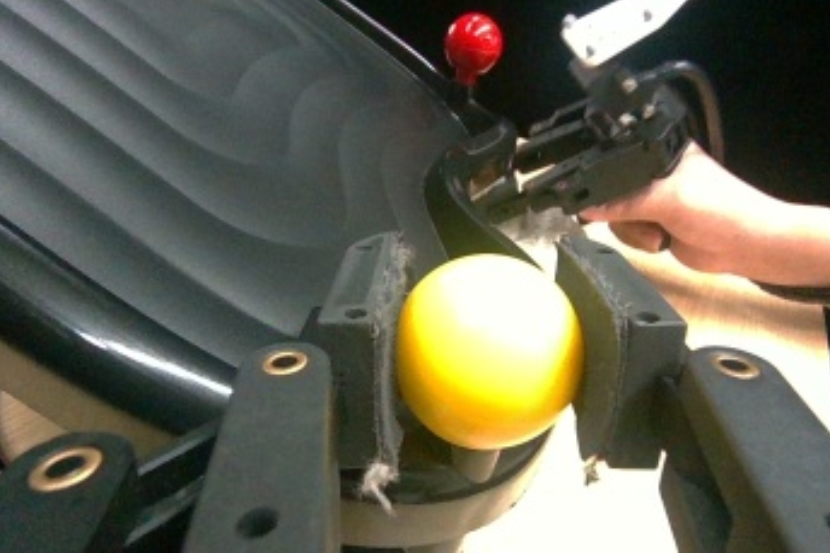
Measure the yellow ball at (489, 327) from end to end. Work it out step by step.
True size ≈ 3.4 cm
Endpoints: (489, 254), (489, 447)
Size in pixels = 447 − 254 = 193 px
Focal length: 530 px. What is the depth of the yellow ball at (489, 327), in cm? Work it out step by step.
Depth = focal length × true size ÷ size in pixels = 530 × 3.4 ÷ 193 = 9.3 cm
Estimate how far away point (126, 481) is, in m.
0.057
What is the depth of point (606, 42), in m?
0.270
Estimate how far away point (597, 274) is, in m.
0.091
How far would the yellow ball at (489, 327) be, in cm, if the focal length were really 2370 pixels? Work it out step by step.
Depth = focal length × true size ÷ size in pixels = 2370 × 3.4 ÷ 193 = 41.8 cm
